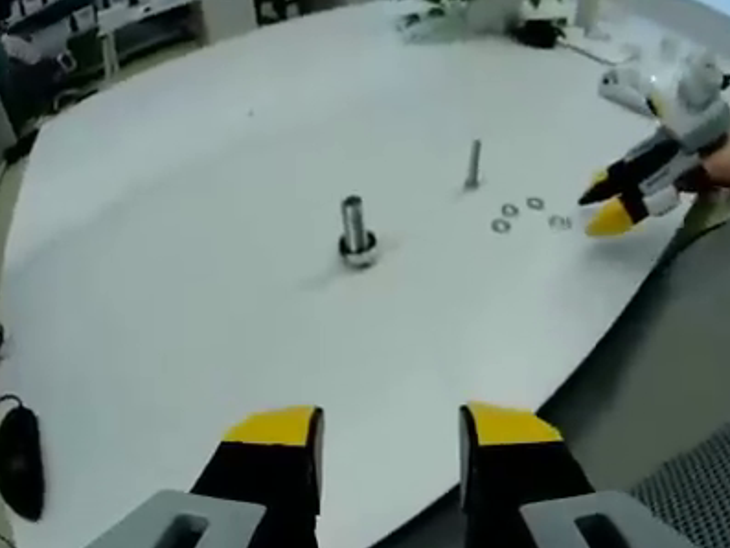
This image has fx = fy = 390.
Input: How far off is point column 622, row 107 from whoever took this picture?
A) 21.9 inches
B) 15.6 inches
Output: A)
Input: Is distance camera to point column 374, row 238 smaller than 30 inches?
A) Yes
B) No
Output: A)
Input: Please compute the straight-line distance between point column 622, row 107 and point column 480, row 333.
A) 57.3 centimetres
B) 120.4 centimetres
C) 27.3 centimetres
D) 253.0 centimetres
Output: A)
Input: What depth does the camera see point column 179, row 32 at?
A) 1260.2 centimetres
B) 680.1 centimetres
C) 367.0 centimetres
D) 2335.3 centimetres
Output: C)
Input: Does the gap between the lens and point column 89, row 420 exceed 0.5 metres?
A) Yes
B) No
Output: B)
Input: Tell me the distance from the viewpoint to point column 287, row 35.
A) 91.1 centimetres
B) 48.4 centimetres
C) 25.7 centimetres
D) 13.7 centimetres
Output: A)
